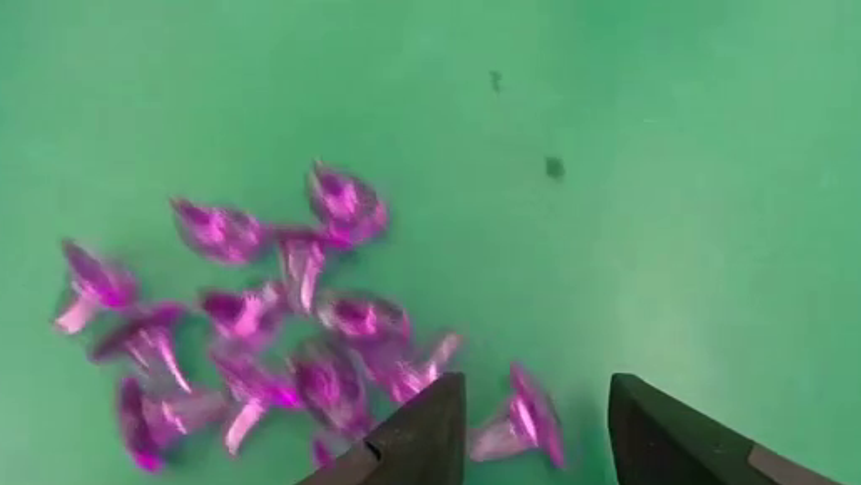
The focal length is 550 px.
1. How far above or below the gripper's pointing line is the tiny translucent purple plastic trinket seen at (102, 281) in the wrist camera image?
Up 13 mm.
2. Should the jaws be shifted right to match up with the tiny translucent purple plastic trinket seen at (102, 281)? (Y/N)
N.
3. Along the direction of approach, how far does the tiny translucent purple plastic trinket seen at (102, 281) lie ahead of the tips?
35 mm.
